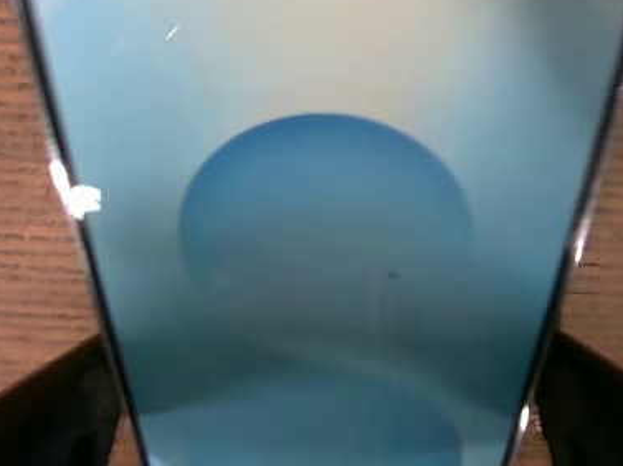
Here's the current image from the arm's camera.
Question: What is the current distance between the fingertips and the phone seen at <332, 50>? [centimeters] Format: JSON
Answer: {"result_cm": 5.8}

